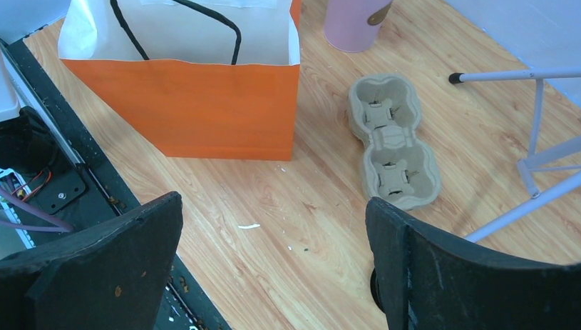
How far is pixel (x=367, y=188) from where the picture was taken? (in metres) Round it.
0.44 m

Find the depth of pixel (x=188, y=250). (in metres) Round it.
0.47 m

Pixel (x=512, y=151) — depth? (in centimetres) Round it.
54 cm

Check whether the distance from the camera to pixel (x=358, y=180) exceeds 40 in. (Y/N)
N

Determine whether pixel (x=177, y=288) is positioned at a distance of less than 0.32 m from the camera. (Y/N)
N

